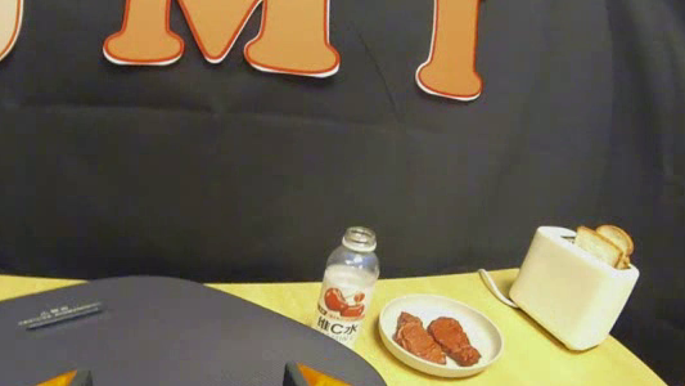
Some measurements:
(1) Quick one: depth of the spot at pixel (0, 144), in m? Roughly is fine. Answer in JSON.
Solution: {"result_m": 0.48}
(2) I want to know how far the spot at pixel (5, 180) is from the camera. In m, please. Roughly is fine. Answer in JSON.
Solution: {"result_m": 0.51}
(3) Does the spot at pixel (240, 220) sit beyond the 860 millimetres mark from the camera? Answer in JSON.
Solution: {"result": false}
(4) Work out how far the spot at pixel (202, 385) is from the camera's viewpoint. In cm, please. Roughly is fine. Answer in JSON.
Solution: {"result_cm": 16}
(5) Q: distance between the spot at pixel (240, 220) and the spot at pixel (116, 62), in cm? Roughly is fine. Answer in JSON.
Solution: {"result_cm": 36}
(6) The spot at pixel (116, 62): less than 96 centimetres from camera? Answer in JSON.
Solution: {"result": true}
